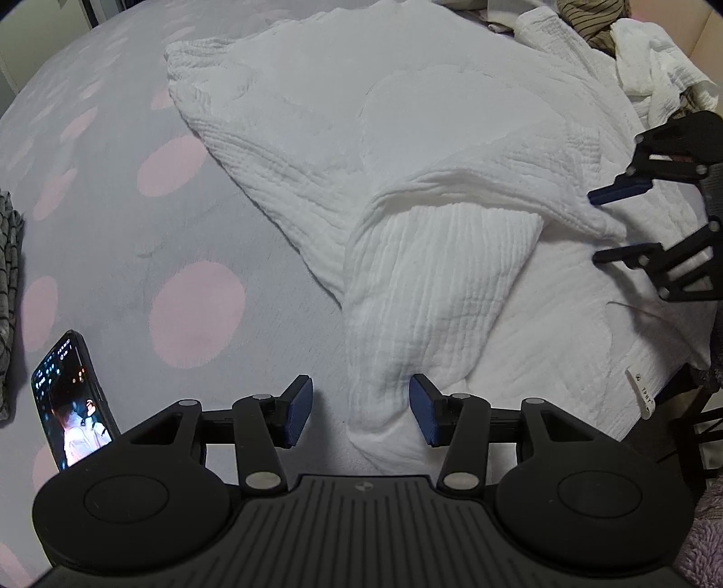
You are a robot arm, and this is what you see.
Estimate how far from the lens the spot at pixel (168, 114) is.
28.3 centimetres
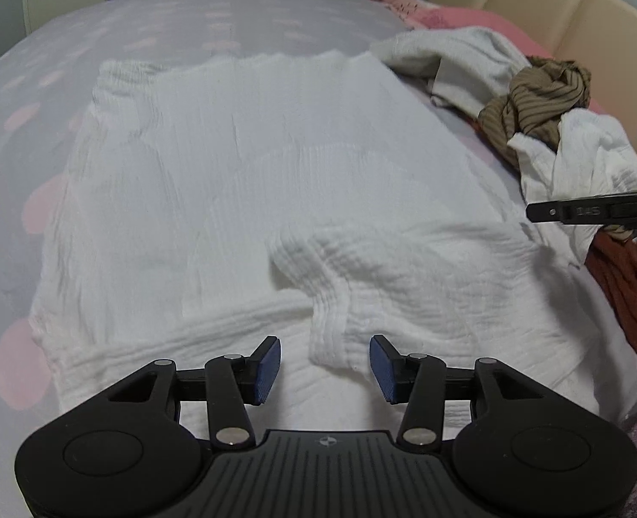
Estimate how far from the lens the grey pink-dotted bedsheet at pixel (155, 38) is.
47.3 centimetres
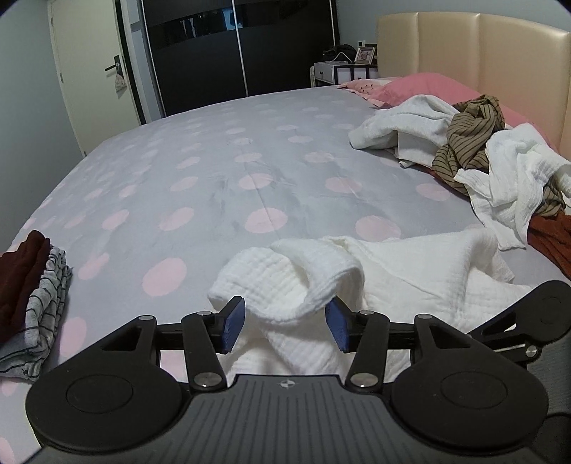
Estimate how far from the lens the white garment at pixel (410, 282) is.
19.8 centimetres
